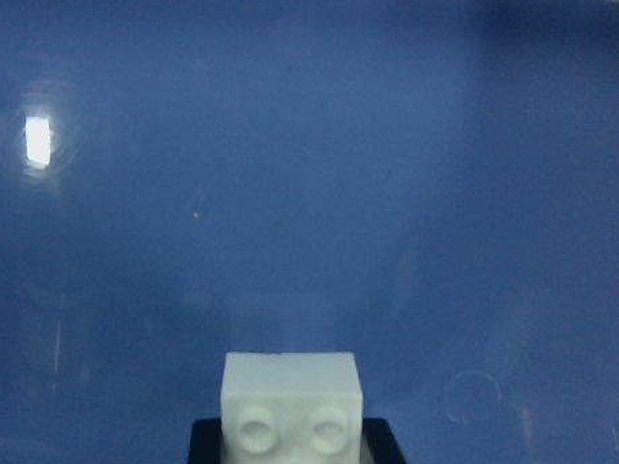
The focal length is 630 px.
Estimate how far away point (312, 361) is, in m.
0.159
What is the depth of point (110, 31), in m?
0.156
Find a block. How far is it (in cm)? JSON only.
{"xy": [292, 406], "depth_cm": 14.6}
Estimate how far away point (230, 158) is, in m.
0.162
